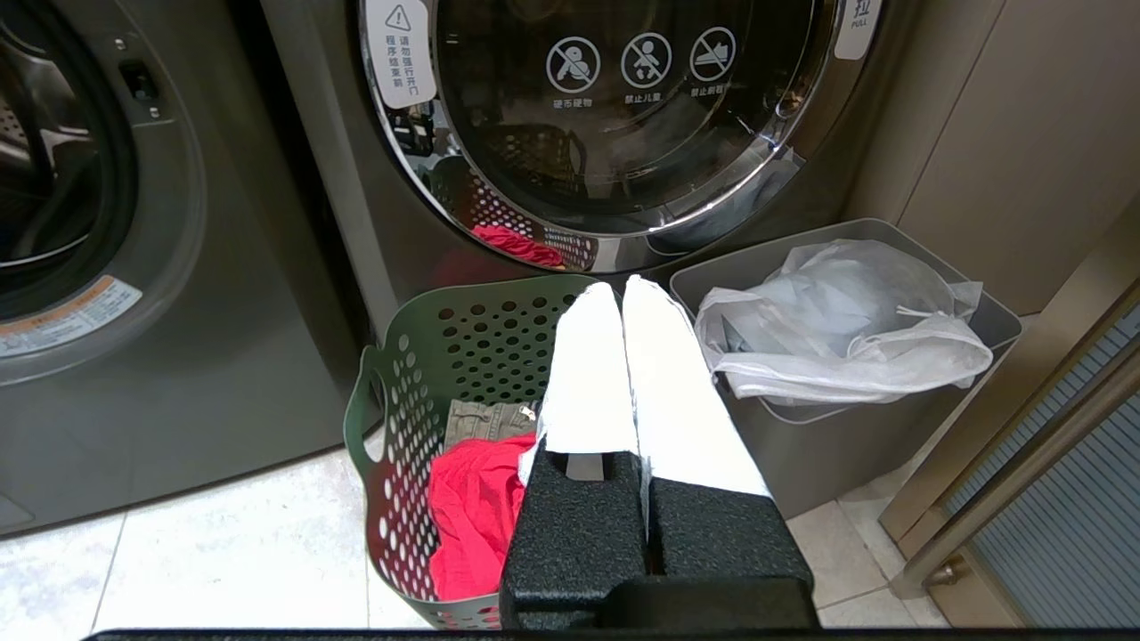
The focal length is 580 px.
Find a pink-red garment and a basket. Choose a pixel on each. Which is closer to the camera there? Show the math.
Pink-red garment: pixel (504, 239), depth ~ 69.4 cm
Basket: pixel (465, 350), depth ~ 79.6 cm
Compare the depths: 69.4 < 79.6
Closer: pink-red garment
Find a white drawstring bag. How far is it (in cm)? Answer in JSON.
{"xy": [849, 332], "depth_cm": 67.3}
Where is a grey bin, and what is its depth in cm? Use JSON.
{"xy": [821, 446], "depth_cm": 70.4}
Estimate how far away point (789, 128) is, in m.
0.695
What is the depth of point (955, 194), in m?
0.836
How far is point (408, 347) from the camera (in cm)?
72.3
